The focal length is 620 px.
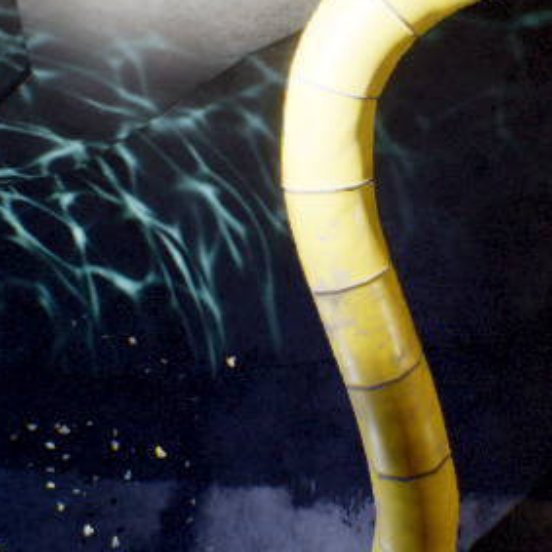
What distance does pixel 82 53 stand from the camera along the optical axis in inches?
147

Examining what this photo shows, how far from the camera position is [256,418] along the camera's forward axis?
5.71 meters

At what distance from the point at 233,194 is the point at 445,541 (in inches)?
116

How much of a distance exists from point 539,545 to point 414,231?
199cm

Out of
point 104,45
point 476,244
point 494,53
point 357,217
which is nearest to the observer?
point 357,217

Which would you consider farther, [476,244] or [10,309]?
[10,309]

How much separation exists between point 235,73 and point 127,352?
3.80 metres

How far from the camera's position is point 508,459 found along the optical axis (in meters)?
3.92

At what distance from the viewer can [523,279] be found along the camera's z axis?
12.7 feet

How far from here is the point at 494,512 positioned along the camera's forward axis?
154 inches

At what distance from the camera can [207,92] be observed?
4220 millimetres

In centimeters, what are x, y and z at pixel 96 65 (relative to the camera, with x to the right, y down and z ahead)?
(-109, -131, 384)

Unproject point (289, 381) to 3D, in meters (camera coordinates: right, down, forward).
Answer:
(0.14, 0.84, 5.44)

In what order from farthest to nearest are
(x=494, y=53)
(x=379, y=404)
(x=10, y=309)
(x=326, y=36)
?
(x=10, y=309) → (x=494, y=53) → (x=379, y=404) → (x=326, y=36)

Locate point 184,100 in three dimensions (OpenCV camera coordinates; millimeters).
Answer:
(-636, -1255, 4376)

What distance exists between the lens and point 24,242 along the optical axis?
691 centimetres

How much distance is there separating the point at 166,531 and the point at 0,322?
3045mm

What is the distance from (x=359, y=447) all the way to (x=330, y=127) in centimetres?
278

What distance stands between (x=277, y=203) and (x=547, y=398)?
2349mm

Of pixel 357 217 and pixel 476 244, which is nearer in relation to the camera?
pixel 357 217

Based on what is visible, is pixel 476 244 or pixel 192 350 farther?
pixel 192 350

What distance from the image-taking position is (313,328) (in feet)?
16.9

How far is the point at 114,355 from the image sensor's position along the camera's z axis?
7.00 meters
